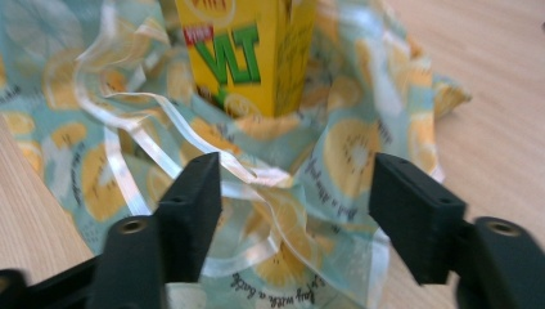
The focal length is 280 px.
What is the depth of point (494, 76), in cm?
24.0
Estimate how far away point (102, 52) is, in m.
0.21
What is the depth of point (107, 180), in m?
0.16
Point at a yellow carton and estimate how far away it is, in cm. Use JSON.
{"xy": [248, 35], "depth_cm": 13.6}
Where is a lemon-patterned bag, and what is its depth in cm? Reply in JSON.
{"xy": [93, 83], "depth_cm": 20.3}
